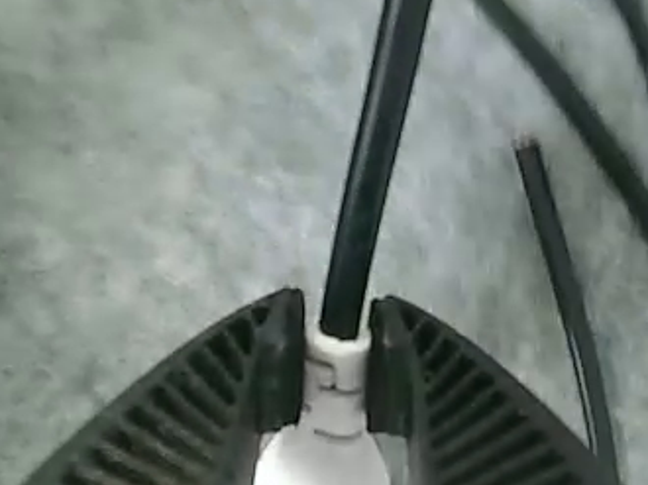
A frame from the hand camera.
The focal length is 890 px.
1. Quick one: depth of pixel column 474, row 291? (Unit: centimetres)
18.8cm
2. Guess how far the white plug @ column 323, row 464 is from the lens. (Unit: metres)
0.138m
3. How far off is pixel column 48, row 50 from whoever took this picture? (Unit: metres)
0.207m
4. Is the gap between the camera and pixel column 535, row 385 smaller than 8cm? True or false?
False
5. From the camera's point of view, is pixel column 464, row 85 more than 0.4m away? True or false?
False
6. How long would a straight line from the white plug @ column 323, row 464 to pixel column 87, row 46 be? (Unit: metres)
0.117m
